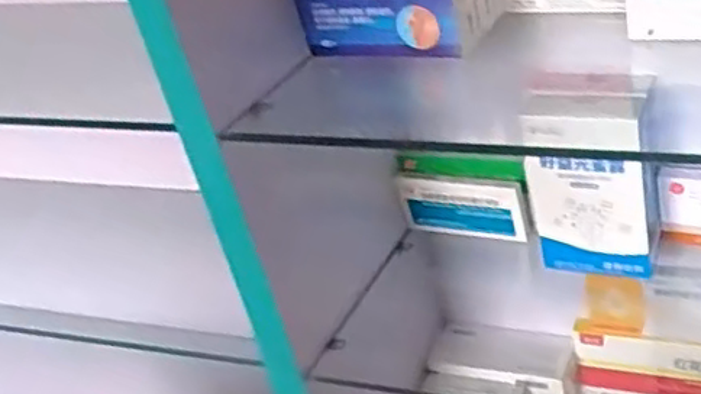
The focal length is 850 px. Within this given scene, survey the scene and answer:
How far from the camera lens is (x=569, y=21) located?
0.686m

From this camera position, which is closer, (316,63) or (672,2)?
(672,2)

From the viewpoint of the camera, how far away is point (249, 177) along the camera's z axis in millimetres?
651

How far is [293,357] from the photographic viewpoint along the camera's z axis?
2.363 ft

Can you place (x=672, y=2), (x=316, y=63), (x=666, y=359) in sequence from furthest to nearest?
(x=666, y=359) → (x=316, y=63) → (x=672, y=2)

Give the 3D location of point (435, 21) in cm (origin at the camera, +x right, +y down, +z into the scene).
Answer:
(6.3, -13.2, 63.3)

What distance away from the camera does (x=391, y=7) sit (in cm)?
64.5

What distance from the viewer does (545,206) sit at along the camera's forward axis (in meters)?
0.731

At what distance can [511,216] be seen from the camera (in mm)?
797

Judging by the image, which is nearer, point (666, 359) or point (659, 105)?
point (659, 105)

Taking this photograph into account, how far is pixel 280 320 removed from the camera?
70.6 cm

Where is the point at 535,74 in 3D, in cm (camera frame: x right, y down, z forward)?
(16.1, -10.7, 72.6)

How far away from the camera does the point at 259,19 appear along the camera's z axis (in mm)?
647

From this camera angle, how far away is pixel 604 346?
856mm

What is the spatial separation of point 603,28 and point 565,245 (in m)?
0.197

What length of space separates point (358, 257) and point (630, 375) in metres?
0.326

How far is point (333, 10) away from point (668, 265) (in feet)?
1.278

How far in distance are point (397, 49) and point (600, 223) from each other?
0.228 m

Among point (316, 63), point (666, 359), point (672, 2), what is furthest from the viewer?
point (666, 359)

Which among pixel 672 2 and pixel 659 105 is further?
pixel 659 105

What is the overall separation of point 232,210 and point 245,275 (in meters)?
0.056

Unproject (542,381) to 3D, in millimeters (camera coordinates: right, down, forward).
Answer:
(199, 193, 870)

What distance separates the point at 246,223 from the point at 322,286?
10.1cm
